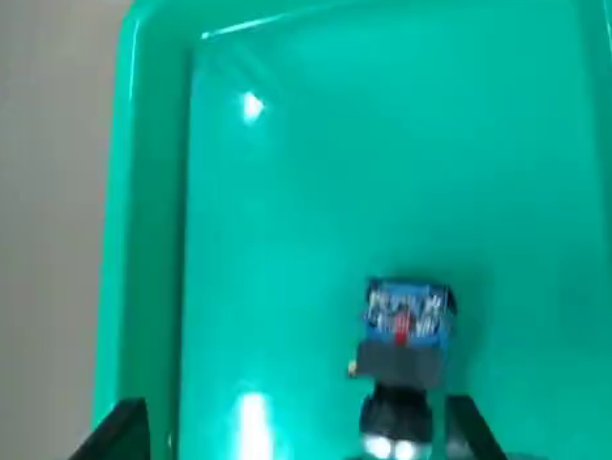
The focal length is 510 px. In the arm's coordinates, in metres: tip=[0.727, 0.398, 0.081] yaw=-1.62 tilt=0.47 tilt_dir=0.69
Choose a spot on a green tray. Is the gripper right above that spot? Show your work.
Green tray: pixel (465, 98)
Going straight down, the gripper lands at: (364, 382)
Offset right in the image ≈ 0.052 m
Offset up in the image ≈ 0.125 m
Image right, in the arm's axes = (cos(yaw), sin(yaw)) = (cos(-1.62), sin(-1.62)) = (-0.049, -0.999)
Image up, in the arm's axes = (-sin(yaw), cos(yaw)) = (0.999, -0.049)
Move = offset right · image right + offset up · image up = 0.052 · (-0.049, -0.999) + 0.125 · (0.999, -0.049) = (0.122, -0.058) m
Goal = tip + move = (0.727, 0.398) + (0.122, -0.058) = (0.849, 0.340) m
Distance to move = √(0.122² + (-0.058)²) = 0.135 m
Lined up (within 0.02 m)? 0.135 ≥ 0.02, so no
